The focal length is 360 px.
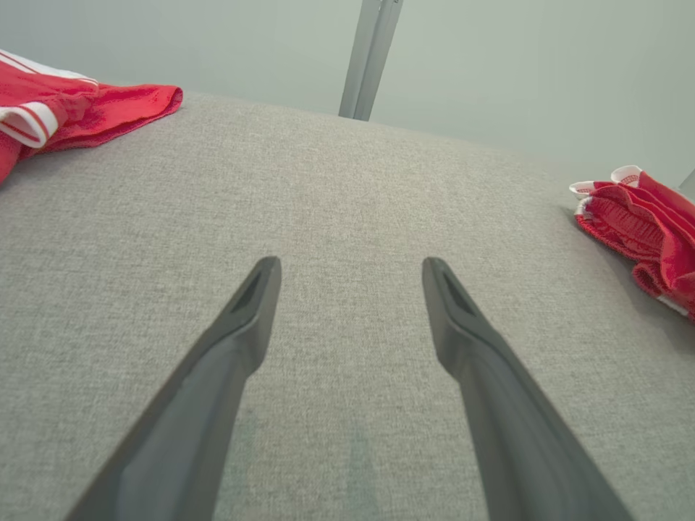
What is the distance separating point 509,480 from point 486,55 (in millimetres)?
810

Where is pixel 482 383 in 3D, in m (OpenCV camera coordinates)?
(0.027, 0.024, 0.071)

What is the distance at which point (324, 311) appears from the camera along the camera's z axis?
0.613 ft

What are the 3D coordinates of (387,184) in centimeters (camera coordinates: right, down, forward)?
(3.3, -6.2, 29.1)

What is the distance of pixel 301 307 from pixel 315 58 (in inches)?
23.95

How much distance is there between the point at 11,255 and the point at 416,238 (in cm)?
22.8

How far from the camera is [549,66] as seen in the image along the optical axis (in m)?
0.723

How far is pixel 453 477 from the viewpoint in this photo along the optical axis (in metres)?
0.151

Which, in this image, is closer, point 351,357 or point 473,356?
point 473,356

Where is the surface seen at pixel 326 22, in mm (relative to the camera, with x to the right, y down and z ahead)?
(-37, -419, 604)

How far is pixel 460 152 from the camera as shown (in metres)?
0.400

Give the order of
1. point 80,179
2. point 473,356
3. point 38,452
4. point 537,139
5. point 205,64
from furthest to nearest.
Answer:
point 537,139 → point 205,64 → point 80,179 → point 38,452 → point 473,356

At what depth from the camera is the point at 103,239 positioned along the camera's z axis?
7.20 inches

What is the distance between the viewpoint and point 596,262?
0.930ft

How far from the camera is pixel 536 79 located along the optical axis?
0.736 m

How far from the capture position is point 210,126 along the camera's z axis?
298 mm

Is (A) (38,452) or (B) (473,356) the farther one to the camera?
(A) (38,452)

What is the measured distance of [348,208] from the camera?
25.3 cm

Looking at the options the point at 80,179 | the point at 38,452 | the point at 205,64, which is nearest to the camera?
the point at 38,452

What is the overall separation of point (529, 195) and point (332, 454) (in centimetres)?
30.6

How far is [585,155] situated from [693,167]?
1.220ft

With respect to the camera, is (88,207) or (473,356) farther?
(88,207)

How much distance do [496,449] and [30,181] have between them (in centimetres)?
26.8
